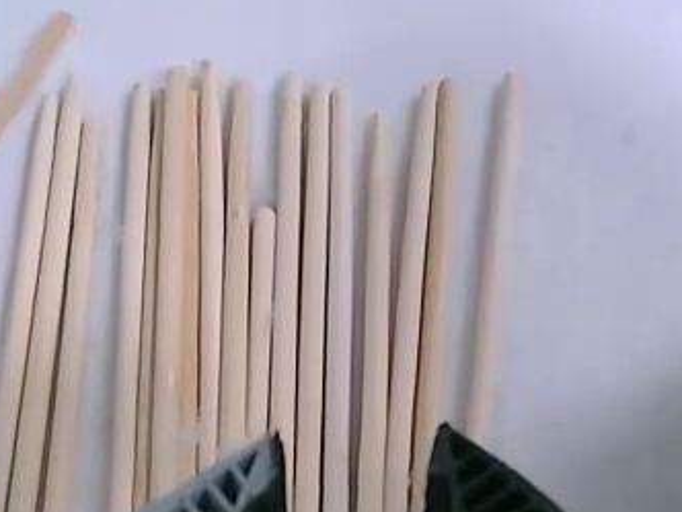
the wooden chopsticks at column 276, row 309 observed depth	21.6 cm
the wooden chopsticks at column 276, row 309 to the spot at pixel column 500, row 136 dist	7.0 cm
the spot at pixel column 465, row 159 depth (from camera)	23.0 cm
